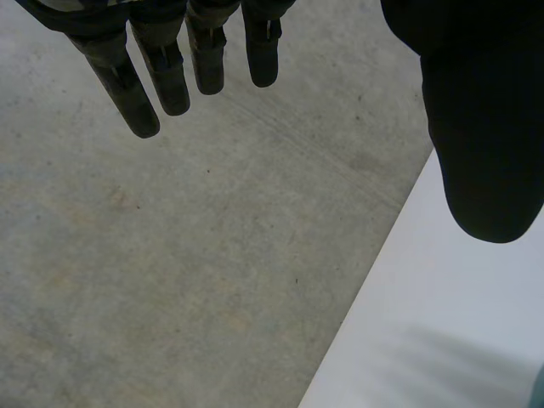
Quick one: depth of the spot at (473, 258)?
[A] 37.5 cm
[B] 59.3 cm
A
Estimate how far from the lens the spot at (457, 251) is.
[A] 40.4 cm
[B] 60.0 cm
A
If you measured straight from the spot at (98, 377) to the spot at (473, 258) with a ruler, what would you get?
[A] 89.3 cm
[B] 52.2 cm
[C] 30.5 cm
B
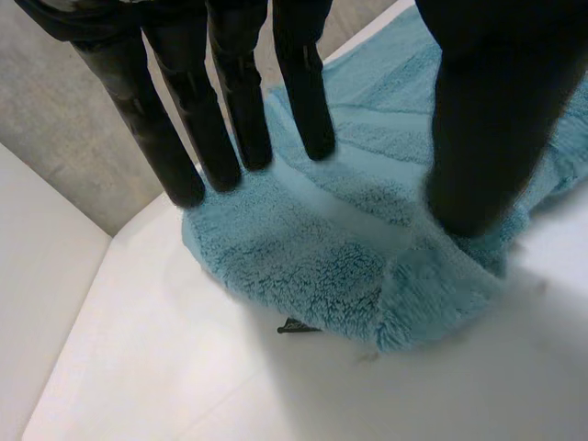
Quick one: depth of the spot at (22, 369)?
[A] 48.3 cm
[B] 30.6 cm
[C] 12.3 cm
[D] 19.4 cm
B
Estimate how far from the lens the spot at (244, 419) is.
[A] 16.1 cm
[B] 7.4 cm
A
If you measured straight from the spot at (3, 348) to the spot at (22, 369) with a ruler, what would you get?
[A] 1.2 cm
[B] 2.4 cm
B
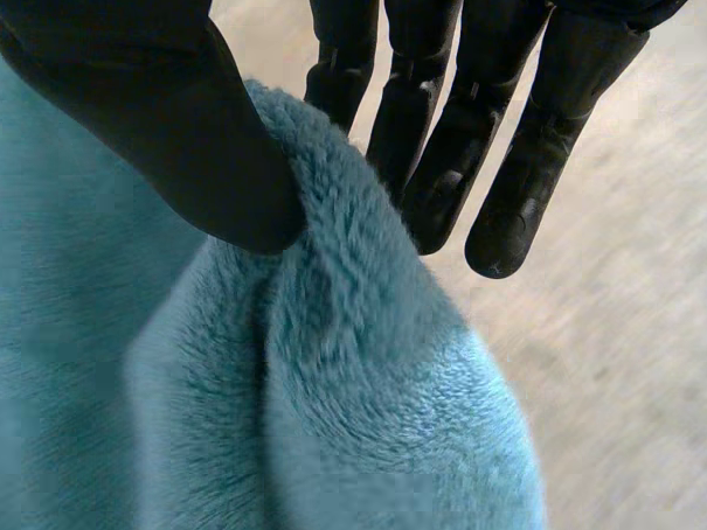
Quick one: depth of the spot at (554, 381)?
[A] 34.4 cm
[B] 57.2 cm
B
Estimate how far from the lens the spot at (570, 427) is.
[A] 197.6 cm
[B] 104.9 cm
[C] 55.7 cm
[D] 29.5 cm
C
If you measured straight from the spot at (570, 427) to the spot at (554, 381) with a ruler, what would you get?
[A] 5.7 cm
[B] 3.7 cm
A
